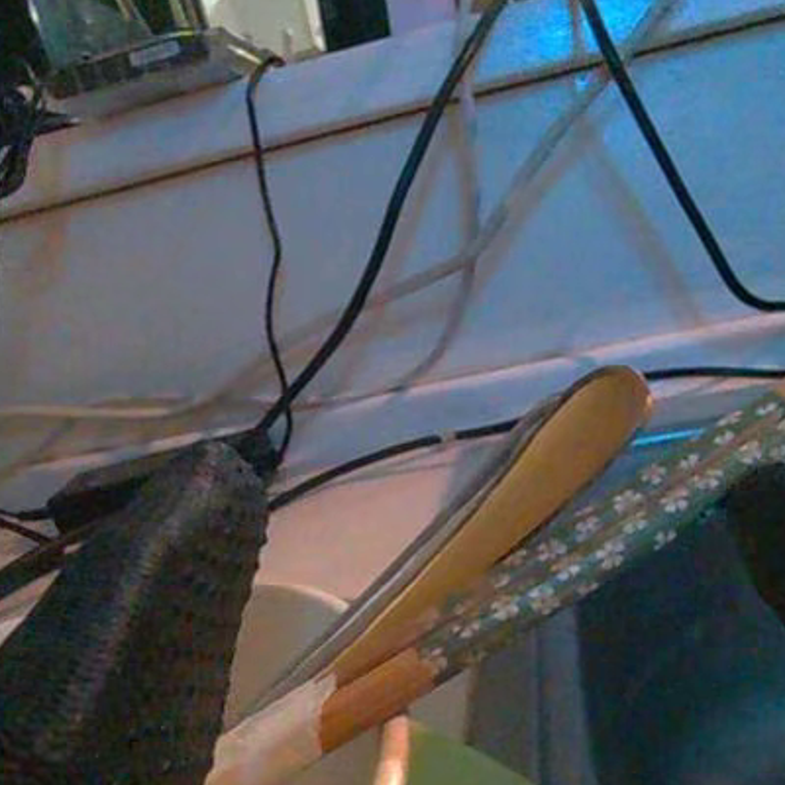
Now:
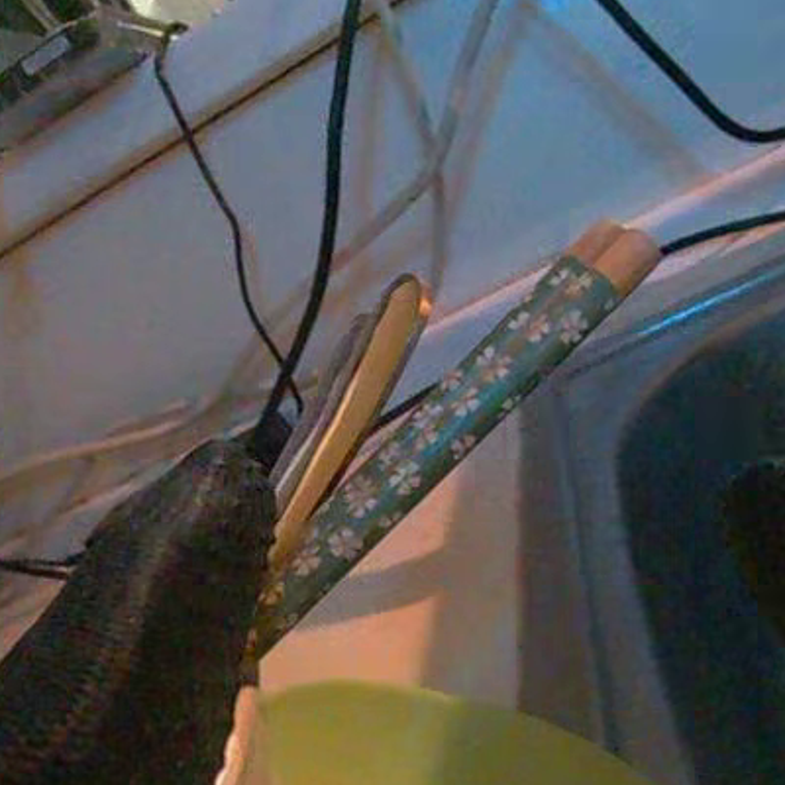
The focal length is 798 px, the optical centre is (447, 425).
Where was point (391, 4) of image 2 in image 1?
[474, 96]
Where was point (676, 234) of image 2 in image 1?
[665, 364]
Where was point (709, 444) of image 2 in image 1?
[656, 558]
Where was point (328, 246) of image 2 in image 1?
[365, 289]
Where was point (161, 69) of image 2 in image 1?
[252, 92]
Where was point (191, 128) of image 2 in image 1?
[262, 149]
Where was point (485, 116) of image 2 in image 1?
[528, 217]
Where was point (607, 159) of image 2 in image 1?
[623, 283]
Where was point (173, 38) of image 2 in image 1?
[270, 69]
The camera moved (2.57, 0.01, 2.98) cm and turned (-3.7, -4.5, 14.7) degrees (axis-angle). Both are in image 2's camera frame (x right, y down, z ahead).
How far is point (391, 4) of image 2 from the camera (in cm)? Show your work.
In image 1: (474, 96)
Lens distortion: small
With the camera's turn undone = (474, 96) rotated by (3.7, 4.5, -14.7) degrees = (444, 30)
Parallax in x = 444 - 391 = 53 px
Pixels from centre = 444 - 447 = -3 px
Depth = (focal length * move right - pixels from centre * move ahead) / parallax = (798 * 2.57 - (-3) * 2.98) / 53 = (2050.86 - (-8.94)) / 53 = 2059.8 / 53 = 38.9 cm
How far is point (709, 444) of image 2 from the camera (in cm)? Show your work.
In image 1: (656, 558)
Lens distortion: small
With the camera's turn undone = (656, 558) rotated by (3.7, 4.5, -14.7) degrees = (743, 442)
Parallax in x = 743 - 709 = 34 px
Pixels from centre = 743 - 447 = 296 px
Depth = (focal length * move right - pixels from centre * move ahead) / parallax = (798 * 2.57 - 296 * 2.98) / 34 = (2050.86 - 882.08) / 34 = 1168.78 / 34 = 34.4 cm
